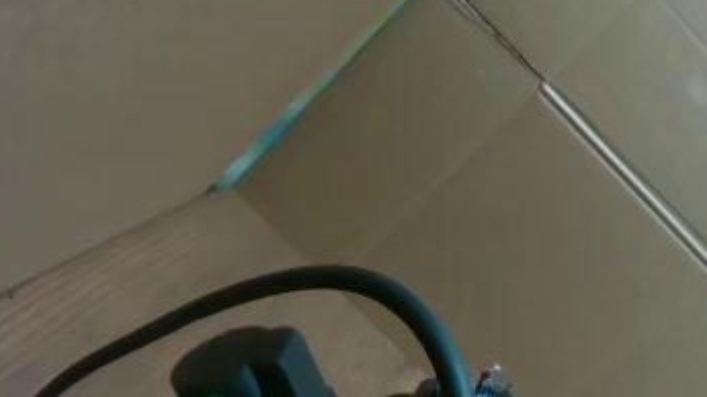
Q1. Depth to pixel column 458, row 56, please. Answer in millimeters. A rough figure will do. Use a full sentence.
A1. Pixel column 458, row 56 lies at roughly 915 mm from the camera.

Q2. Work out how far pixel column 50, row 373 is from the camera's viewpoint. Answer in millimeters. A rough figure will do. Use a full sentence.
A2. Measured from the camera, pixel column 50, row 373 is 617 mm away.

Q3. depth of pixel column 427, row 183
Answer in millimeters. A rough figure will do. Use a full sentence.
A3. The camera sees pixel column 427, row 183 at a depth of 972 mm.

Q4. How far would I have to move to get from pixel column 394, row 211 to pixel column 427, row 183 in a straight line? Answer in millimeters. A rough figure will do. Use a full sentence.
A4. The real-world distance between pixel column 394, row 211 and pixel column 427, row 183 is approximately 67 mm.

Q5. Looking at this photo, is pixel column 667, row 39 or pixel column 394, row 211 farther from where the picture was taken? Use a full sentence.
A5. Measured from the camera, the farther of pixel column 667, row 39 and pixel column 394, row 211 is pixel column 394, row 211.

